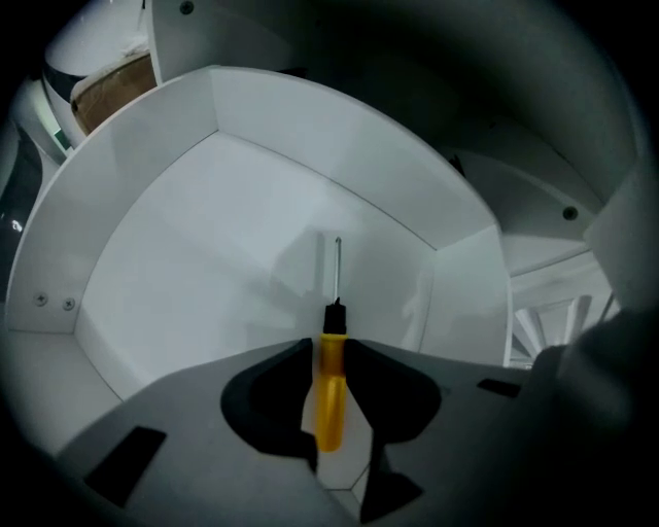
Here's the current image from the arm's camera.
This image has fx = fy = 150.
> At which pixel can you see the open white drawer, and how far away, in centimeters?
(196,236), 10.1 cm
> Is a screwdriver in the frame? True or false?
true
